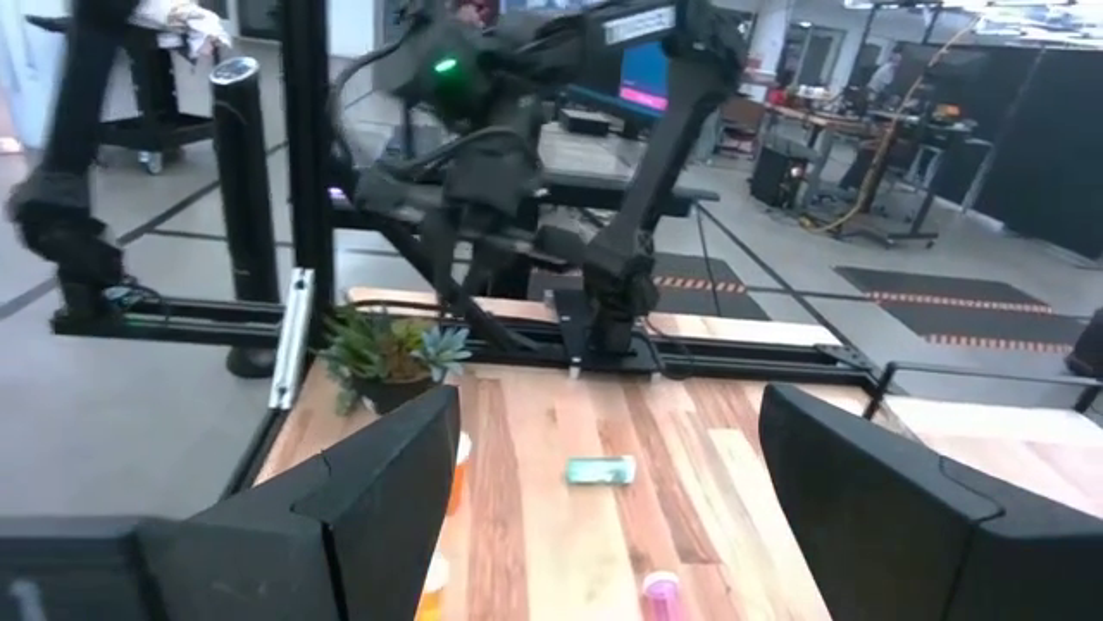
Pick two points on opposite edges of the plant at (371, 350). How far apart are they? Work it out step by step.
True span ≈ 11.4 cm
Endpoints: (328, 365), (440, 327)
Apparent span = √((440 − 328)² + (365 − 327)²) = 118 px
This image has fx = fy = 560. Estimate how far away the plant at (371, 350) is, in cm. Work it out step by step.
Depth = focal length × true span ÷ apparent span = 560 × 11.4 ÷ 118 = 54.1 cm
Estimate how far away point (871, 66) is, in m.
4.461
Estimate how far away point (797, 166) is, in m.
4.897
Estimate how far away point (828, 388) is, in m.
0.761
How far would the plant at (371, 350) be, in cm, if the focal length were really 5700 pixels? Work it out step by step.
Depth = focal length × true span ÷ apparent span = 5700 × 11.4 ÷ 118 = 550.7 cm
